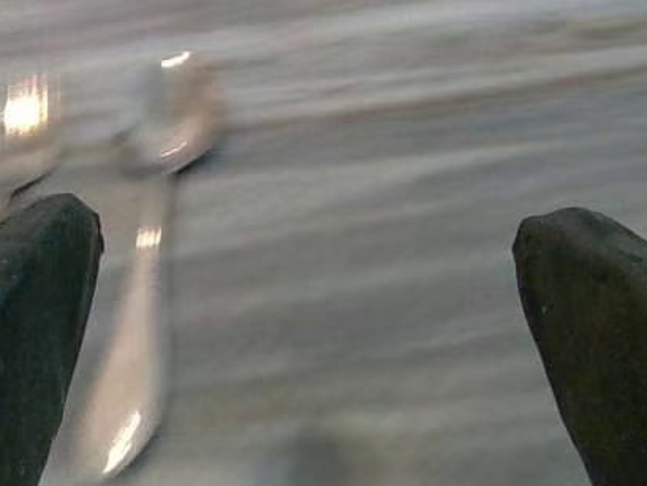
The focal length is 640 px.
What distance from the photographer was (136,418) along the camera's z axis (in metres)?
0.154

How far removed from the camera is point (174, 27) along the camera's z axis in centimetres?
37.4

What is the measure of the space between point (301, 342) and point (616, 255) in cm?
10.0

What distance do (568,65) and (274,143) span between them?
0.451 feet

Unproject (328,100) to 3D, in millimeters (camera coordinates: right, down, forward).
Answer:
(2, -62, 279)

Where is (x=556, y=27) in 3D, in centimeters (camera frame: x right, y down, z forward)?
(11.5, -10.7, 32.3)

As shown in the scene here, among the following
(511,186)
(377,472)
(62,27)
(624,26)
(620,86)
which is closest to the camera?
(377,472)

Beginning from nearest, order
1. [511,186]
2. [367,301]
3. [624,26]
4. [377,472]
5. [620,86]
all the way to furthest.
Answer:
[377,472] → [367,301] → [511,186] → [620,86] → [624,26]

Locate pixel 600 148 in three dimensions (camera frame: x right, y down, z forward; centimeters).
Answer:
(9.7, -3.4, 23.4)

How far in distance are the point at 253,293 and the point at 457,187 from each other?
8.1 centimetres

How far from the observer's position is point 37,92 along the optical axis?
1.020 ft

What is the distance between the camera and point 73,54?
354 millimetres

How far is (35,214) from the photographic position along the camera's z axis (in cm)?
8.6

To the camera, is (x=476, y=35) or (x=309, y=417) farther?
(x=476, y=35)

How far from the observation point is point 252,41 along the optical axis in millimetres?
342

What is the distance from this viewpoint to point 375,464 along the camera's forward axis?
142mm

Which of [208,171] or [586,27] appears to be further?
[586,27]

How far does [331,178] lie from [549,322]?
0.141 m

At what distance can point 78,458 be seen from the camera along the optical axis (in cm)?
14.6

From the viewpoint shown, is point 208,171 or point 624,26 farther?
point 624,26

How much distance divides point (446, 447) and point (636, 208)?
10.7 cm

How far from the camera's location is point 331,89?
28.7 centimetres

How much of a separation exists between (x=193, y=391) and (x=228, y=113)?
0.492 ft
